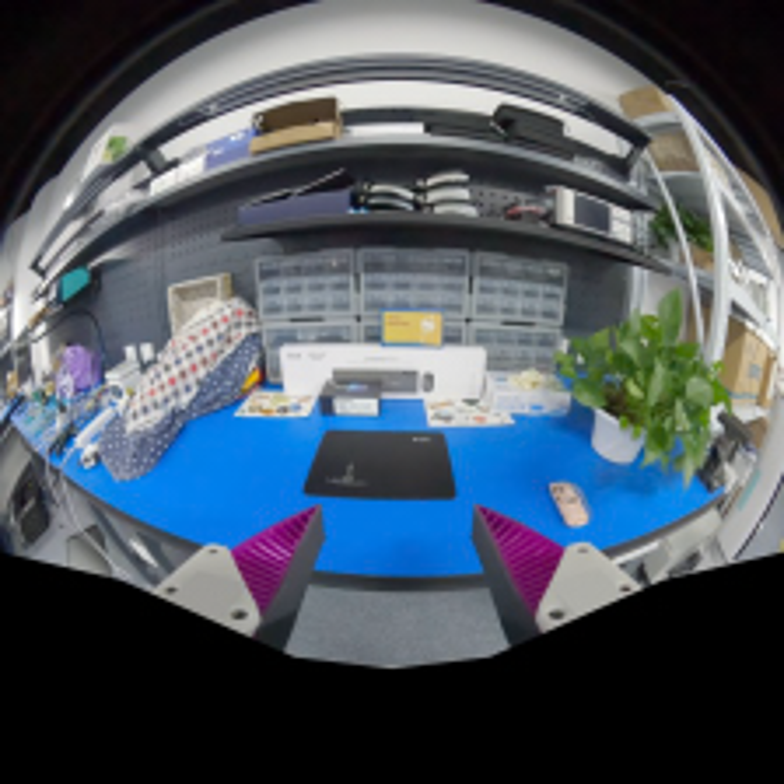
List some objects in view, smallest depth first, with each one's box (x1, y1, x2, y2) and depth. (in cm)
- black mouse pad: [304, 430, 455, 500]; 56.3 cm
- checkered cloth: [126, 298, 259, 434]; 70.3 cm
- small black box: [318, 382, 382, 416]; 71.6 cm
- yellow box: [382, 312, 444, 346]; 73.3 cm
- clear plastic drawer cabinet: [472, 252, 567, 326]; 74.1 cm
- clear plastic drawer cabinet: [357, 248, 469, 318]; 74.5 cm
- clear plastic drawer cabinet: [256, 248, 357, 322]; 76.4 cm
- white keyboard box: [280, 343, 486, 399]; 78.0 cm

